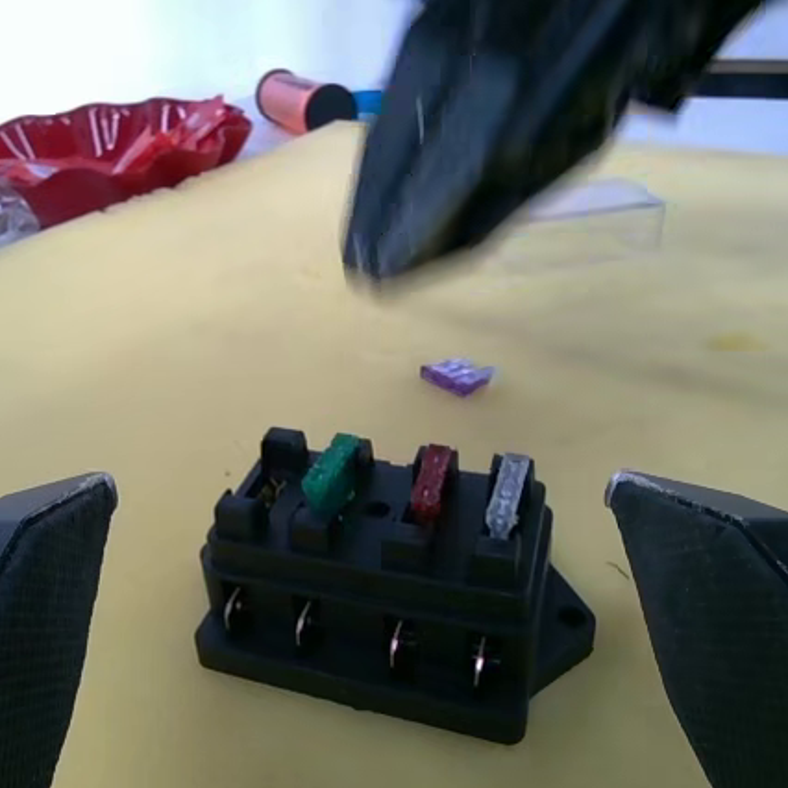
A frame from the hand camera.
Width-wise, the black fuse box @ (378, 591) comes in at 53 millimetres.
The longest side of the black fuse box @ (378, 591) is approximately 80 millimetres.
Of the purple fuse @ (457, 378) and the black fuse box @ (378, 591), the shallower in depth is the black fuse box.
